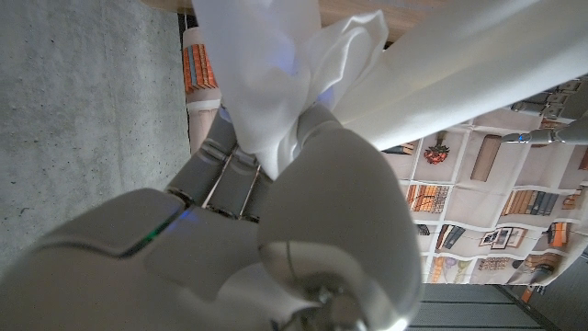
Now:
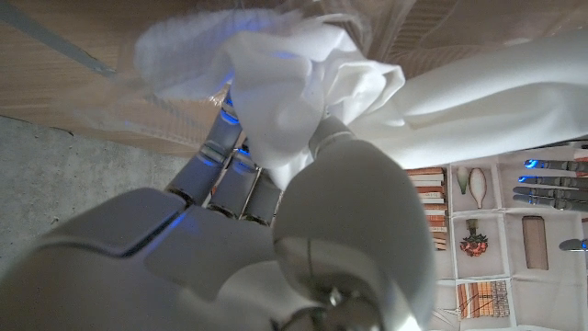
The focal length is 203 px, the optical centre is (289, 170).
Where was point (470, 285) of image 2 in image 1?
[421, 186]
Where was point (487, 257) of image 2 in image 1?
[442, 166]
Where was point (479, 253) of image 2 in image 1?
[437, 161]
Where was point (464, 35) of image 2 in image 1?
out of view
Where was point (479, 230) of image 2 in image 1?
[445, 141]
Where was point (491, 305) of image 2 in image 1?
[430, 204]
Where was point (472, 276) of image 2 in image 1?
[425, 179]
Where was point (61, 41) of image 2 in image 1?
out of view
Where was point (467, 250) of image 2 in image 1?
[428, 157]
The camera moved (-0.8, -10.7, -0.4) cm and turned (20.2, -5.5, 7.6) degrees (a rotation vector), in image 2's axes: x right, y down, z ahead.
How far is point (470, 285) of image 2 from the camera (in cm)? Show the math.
In image 1: (421, 186)
Lens distortion: small, but non-square pixels can throw off triangulation
Depth: about 66.6 cm
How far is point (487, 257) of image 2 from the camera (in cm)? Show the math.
In image 1: (442, 166)
Lens distortion: small, but non-square pixels can throw off triangulation
Depth: about 67.3 cm
